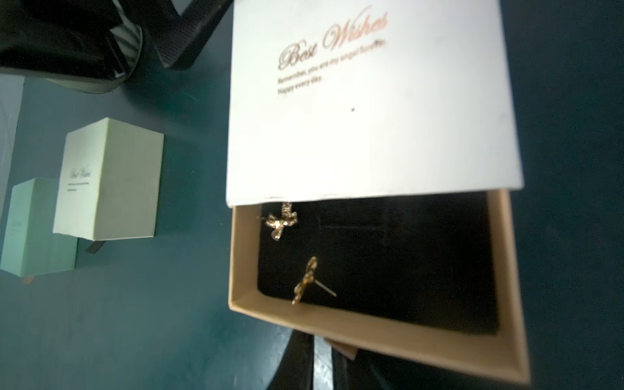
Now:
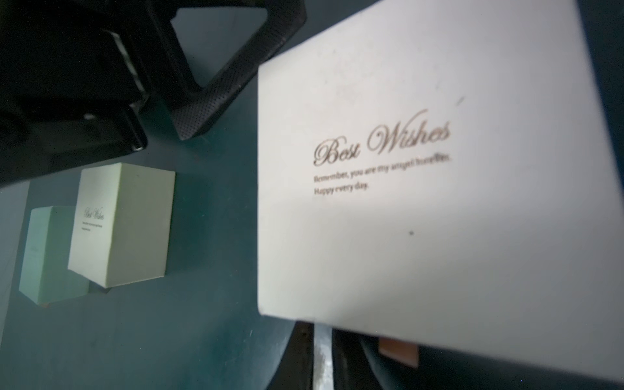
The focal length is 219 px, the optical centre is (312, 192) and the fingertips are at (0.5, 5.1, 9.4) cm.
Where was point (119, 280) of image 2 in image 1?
[107, 234]
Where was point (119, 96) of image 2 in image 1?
[99, 12]
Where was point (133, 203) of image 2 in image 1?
[121, 160]
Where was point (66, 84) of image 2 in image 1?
out of view
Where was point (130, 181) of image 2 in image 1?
[118, 137]
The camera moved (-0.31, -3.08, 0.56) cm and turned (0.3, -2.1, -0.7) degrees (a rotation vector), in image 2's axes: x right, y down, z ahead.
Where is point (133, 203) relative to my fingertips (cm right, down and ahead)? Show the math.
Match in image 1: (121, 160)
Lens distortion: small
With the camera's turn undone = (121, 160) rotated by (-0.3, 2.1, 0.7) degrees = (135, 160)
Parallax in y = 160 - 203 = -43 px
Pixels from centre = 160 - 192 = -32 px
Depth = (focal length * move down - pixels from centre * move ahead) / parallax = (219 * (-3.08) - (-32) * 0.56) / (-43) = (-674.52 - (-17.92)) / (-43) = -656.6 / (-43) = 15.3 cm
Right of the camera = (x - centre x) * depth / focal length = (133 - 312) * 15.3 / 219 = -12.5 cm
Down from the camera = (y - centre y) * depth / focal length = (203 - 192) * 15.3 / 219 = 0.8 cm
From the fingertips = (right, down, depth) - fingertips = (-12.5, 0.8, 15.3) - (0.5, 5.1, 9.4) = (-13.0, -4.3, 5.9) cm
If I closed now, would that point be between the fingertips? no
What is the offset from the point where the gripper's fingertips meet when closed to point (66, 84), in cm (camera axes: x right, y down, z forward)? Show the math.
Match in image 1: out of view, so can't triangulate
Estimated depth ≈ 7.6 cm
Right of the camera ≈ -8.6 cm
Down from the camera ≈ -3.5 cm
From the fingertips = (right, down, depth) - fingertips = (-8.6, -3.5, 7.6) - (0.5, 5.1, 9.4) = (-9.1, -8.6, -1.8) cm
If I closed now, would that point be between the fingertips? no
